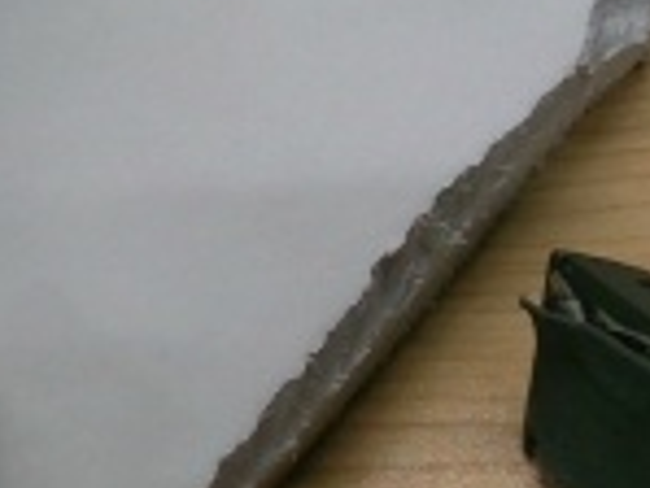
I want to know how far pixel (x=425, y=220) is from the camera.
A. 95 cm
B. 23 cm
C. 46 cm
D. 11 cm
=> D
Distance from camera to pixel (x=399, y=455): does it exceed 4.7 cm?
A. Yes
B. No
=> A
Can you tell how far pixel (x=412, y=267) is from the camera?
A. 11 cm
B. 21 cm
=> A
